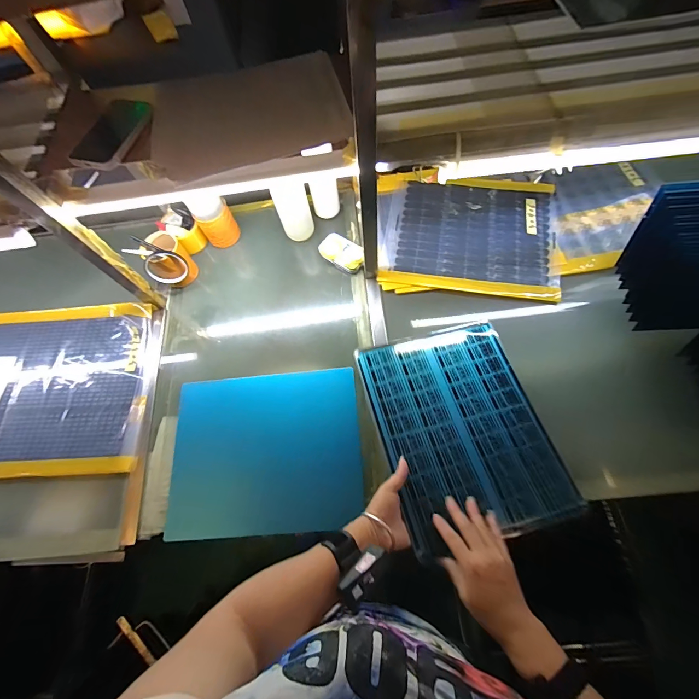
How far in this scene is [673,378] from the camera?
1.959ft

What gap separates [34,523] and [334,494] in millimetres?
534

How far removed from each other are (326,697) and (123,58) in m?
1.69

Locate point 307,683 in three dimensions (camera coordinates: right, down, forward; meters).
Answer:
(-0.026, 0.206, 0.202)

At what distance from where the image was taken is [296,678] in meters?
0.20

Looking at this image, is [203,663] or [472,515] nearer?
[203,663]

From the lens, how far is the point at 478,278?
2.355ft

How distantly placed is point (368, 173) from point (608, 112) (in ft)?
1.12

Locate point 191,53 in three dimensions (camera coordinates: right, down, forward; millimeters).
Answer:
(-543, -1014, 1128)

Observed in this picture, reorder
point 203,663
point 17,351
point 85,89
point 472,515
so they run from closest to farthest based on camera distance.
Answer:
1. point 203,663
2. point 472,515
3. point 85,89
4. point 17,351

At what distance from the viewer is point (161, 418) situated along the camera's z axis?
0.65 metres

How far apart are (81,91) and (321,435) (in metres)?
0.75

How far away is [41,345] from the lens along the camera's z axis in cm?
70.1

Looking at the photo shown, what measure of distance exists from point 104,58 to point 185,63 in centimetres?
26.3

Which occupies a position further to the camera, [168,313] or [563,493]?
[168,313]

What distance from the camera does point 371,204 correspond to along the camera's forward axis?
1.793 ft

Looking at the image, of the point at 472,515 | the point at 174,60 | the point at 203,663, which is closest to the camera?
the point at 203,663

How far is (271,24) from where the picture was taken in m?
1.20

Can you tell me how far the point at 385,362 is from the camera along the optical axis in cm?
64.2

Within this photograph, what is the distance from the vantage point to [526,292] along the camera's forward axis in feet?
2.28

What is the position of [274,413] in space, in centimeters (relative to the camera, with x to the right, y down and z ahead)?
(-15.4, 13.1, 67.4)

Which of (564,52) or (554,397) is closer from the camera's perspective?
(564,52)

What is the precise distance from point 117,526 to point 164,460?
0.402 feet
